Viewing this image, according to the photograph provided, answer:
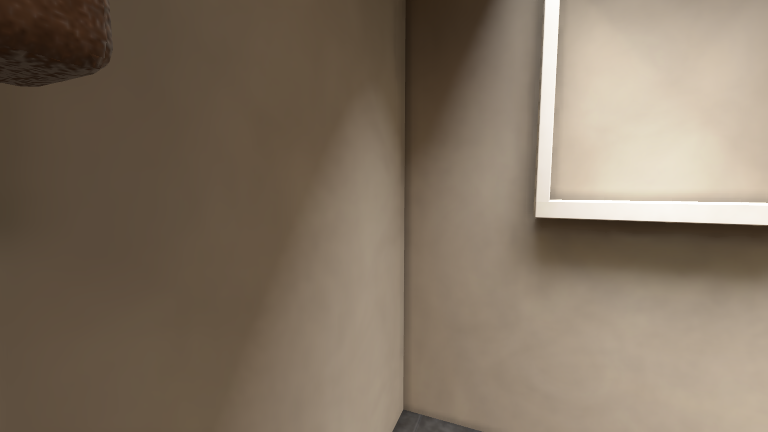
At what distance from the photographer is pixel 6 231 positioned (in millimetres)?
329

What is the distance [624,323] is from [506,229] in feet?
1.885

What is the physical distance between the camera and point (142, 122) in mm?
446

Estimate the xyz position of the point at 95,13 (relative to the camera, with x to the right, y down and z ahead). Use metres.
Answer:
(-0.178, -0.125, 0.193)

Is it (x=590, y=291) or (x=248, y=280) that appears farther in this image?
(x=590, y=291)

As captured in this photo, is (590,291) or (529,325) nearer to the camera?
(590,291)

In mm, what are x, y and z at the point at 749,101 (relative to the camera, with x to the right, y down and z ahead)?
(1237, -387, 1061)

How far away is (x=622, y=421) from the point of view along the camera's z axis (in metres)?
1.286

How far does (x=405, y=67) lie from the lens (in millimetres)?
1492

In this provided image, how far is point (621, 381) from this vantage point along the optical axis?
50.17 inches

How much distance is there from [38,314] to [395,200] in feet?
3.875

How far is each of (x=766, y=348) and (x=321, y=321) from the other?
1.543 m

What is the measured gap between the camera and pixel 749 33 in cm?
104.6

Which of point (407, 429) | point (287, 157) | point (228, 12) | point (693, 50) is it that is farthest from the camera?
point (407, 429)

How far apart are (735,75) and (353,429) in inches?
70.84

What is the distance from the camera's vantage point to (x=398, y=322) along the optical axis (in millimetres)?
1536

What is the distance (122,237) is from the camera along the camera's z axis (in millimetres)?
428

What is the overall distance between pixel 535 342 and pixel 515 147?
2.819ft

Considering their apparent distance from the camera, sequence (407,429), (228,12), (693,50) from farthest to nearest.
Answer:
(407,429) > (693,50) > (228,12)

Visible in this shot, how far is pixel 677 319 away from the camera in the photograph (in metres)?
1.188

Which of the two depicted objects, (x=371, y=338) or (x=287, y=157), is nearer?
(x=287, y=157)

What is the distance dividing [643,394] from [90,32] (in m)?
1.808

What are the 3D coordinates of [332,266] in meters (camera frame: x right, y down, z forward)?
(-0.155, 0.152, 0.942)
